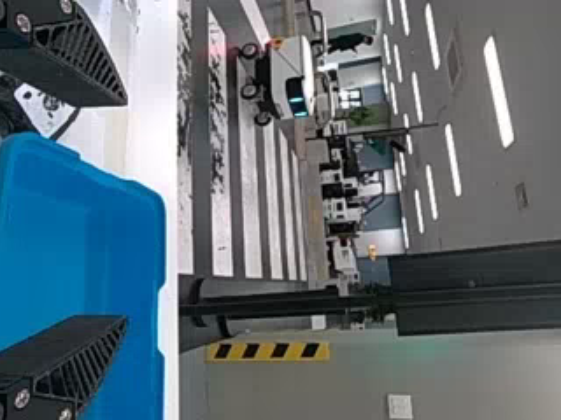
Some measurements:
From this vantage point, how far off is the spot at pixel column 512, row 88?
The depth is 4038 millimetres.
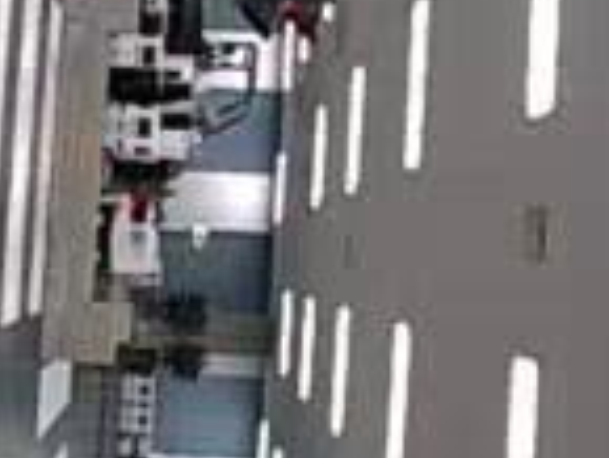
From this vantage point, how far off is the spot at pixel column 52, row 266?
The depth is 6966 millimetres.
